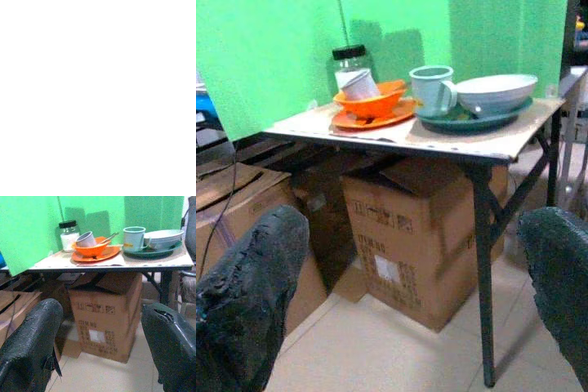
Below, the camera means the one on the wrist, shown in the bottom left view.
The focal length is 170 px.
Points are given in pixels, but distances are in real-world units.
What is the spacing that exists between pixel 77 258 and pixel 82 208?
316mm

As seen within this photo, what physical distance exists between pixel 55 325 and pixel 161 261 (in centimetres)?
58.2

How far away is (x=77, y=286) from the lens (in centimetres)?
88.3

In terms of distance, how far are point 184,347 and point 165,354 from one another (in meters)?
0.012

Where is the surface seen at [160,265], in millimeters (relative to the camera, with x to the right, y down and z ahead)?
(206, -94, 571)

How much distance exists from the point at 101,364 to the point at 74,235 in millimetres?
745

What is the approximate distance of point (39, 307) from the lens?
86 mm

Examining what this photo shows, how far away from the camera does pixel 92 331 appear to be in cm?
96.5

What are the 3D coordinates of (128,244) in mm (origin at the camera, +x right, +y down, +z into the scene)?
(115, -184, 638)

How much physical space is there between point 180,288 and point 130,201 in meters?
0.575

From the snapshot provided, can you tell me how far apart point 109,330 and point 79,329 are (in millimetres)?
196

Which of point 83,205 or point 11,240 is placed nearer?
point 11,240

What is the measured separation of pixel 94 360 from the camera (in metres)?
1.026

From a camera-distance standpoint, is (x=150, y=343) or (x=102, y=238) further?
(x=102, y=238)

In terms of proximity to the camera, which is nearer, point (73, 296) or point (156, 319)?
point (156, 319)

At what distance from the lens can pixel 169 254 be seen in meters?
0.645

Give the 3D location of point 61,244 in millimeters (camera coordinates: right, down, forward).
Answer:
(-203, -279, 927)

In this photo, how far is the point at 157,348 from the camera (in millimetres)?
84

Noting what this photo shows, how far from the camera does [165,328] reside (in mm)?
77

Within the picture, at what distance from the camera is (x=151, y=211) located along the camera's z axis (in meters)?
0.773

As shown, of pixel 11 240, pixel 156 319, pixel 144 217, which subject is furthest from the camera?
pixel 144 217

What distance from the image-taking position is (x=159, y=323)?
8.2 cm

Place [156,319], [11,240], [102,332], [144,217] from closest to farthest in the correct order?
[156,319]
[11,240]
[144,217]
[102,332]
